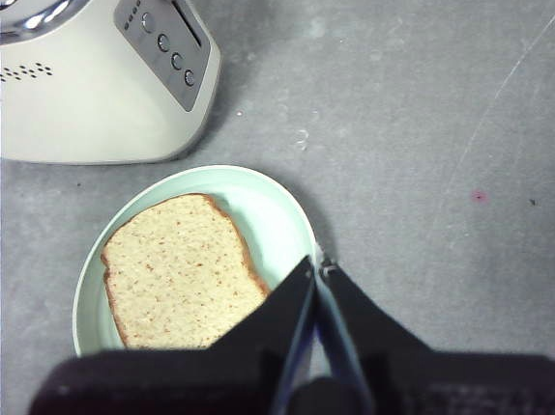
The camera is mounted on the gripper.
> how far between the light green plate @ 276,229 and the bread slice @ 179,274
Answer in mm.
82
